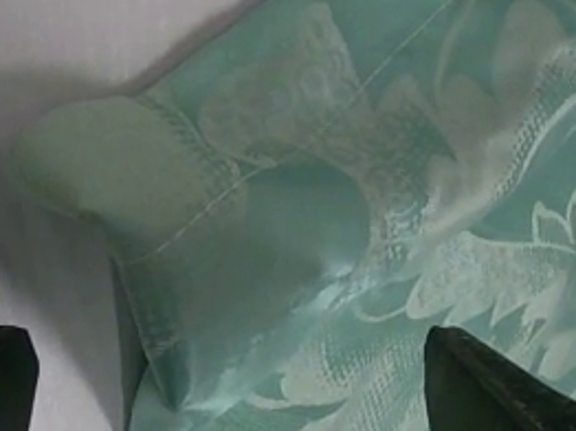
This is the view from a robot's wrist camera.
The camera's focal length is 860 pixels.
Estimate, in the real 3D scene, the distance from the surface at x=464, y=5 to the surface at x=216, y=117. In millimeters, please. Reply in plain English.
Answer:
83mm
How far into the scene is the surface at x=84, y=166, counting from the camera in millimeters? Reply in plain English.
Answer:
That's 130mm.
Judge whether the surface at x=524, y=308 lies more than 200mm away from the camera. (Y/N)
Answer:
Y
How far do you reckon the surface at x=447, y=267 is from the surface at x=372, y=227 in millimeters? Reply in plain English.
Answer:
About 115mm, straight-line.
